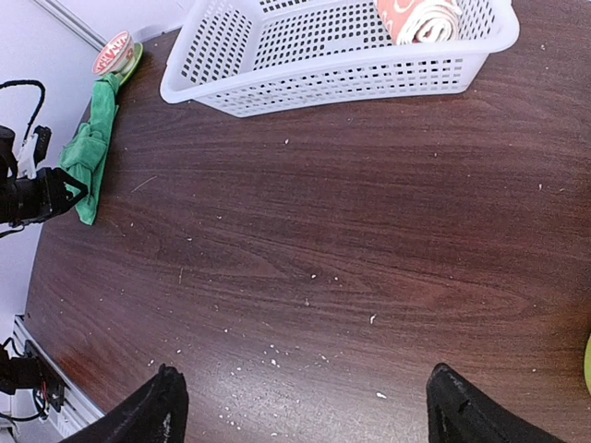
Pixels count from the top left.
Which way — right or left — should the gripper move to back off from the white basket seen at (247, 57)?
right
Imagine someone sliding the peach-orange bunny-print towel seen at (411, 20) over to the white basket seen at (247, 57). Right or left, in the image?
left
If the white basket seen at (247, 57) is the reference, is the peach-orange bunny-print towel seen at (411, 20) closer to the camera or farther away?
closer
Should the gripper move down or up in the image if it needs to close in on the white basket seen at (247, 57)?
up
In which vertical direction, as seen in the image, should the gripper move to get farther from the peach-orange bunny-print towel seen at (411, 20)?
down
